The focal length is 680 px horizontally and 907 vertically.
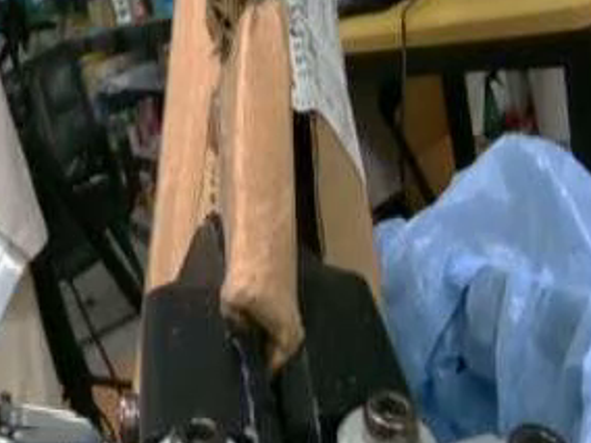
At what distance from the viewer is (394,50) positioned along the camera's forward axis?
1375 millimetres

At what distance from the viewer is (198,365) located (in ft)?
0.343

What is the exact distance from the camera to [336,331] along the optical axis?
0.373ft

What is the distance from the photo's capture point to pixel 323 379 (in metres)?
0.104

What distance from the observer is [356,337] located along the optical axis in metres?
0.113

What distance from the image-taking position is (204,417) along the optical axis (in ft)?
0.306

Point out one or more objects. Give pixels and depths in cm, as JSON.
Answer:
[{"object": "strip", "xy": [252, 67], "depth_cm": 12.7}]
